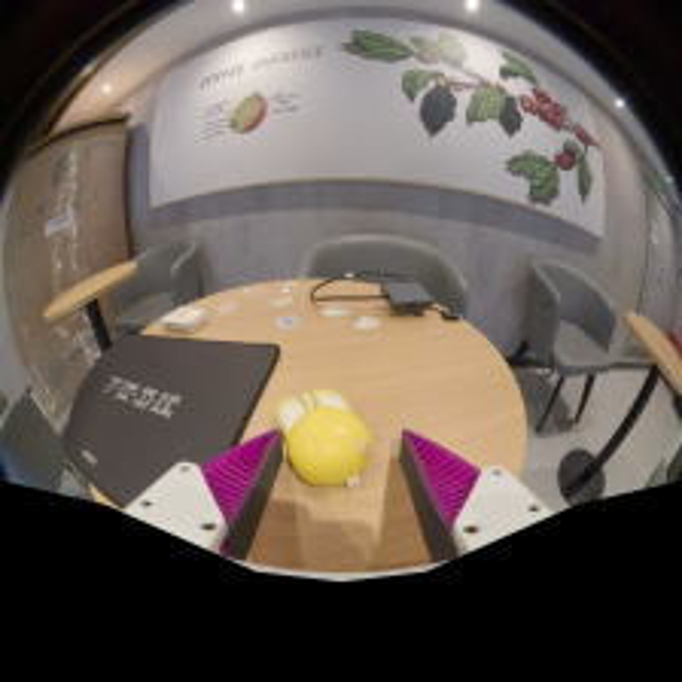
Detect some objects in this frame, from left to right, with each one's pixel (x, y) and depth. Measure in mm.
1. black laptop: [147, 406]; 217 mm
2. gray chair: [168, 275]; 1494 mm
3. yellow round toy: [327, 442]; 166 mm
4. gray chair: [388, 254]; 1102 mm
5. round wooden table: [430, 376]; 279 mm

